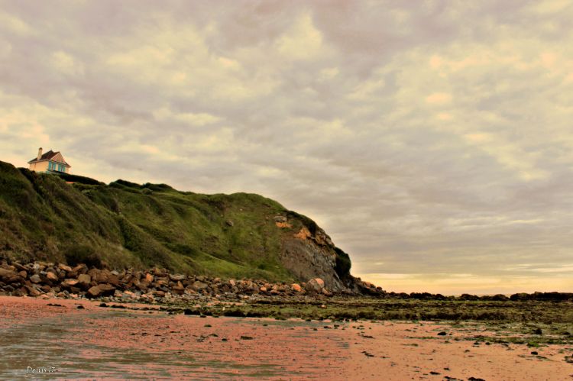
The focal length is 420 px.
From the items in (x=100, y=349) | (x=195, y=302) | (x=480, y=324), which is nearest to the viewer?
(x=100, y=349)

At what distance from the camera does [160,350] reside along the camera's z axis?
10.4 metres

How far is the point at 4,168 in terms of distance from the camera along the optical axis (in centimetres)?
4459

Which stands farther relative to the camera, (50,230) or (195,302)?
(50,230)

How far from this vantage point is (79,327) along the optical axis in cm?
1423

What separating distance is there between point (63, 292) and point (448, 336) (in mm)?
24547

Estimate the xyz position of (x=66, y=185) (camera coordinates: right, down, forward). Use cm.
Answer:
(-2838, -59, 5366)

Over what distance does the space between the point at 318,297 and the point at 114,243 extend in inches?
1273

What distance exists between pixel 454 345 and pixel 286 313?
14.6 m

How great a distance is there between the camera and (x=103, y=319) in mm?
17422

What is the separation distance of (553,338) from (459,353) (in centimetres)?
743

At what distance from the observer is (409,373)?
883 centimetres

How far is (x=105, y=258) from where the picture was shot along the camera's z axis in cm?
4566

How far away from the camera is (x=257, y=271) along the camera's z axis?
253 feet

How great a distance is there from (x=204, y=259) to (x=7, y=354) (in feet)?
220

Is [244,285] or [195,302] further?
[244,285]

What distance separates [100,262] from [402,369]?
39011 millimetres

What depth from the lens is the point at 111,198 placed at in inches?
3036

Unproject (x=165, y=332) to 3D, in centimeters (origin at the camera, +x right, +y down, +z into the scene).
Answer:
(-417, 490, 1436)

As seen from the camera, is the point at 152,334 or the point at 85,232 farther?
the point at 85,232

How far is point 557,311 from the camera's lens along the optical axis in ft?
133

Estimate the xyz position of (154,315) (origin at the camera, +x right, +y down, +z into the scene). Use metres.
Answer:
(-6.69, 6.36, 21.16)

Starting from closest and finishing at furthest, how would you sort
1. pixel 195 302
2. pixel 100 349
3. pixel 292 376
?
pixel 292 376 → pixel 100 349 → pixel 195 302
